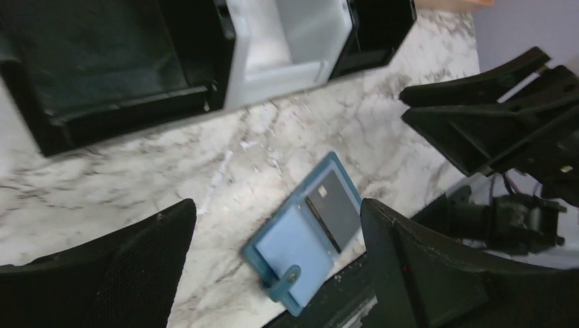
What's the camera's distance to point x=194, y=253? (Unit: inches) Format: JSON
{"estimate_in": 9.9}
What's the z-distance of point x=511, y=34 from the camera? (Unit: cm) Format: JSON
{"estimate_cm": 61.1}
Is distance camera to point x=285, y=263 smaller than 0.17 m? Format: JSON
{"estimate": false}
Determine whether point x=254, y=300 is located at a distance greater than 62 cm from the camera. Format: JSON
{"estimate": false}
